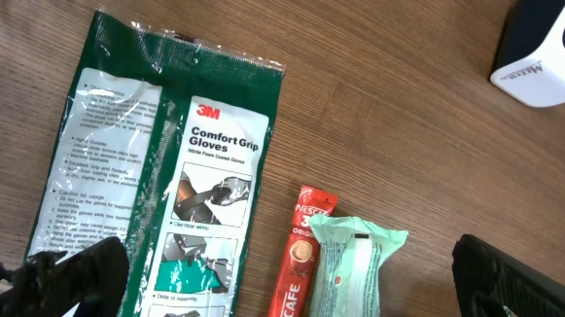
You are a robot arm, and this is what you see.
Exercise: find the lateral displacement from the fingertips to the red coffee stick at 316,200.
Probably 19 mm to the right.
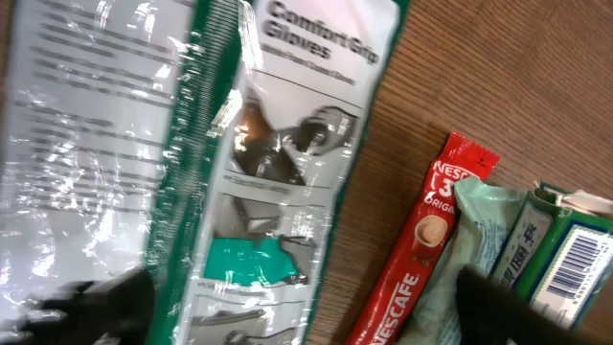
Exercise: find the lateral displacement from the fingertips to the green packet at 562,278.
Probably 94 mm to the right.
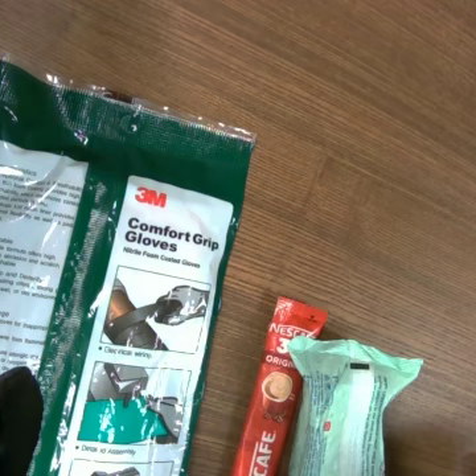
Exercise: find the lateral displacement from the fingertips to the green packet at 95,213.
Probably 84 mm to the left.
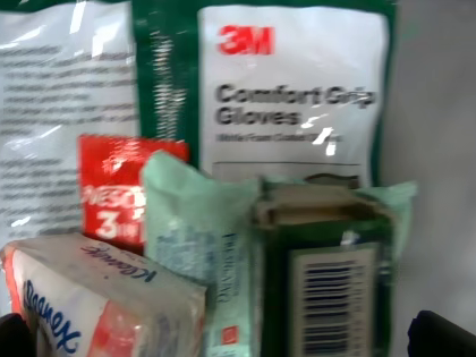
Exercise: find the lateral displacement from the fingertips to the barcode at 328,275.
Probably 22 mm to the right.
